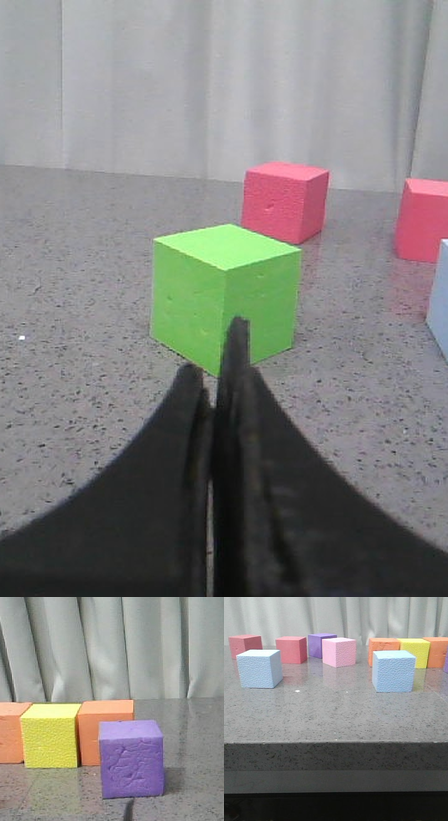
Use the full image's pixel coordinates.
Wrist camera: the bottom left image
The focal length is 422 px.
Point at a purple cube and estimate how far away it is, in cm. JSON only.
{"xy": [131, 758], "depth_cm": 38.2}
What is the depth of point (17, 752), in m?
0.488
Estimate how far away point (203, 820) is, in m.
0.350
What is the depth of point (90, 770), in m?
0.464
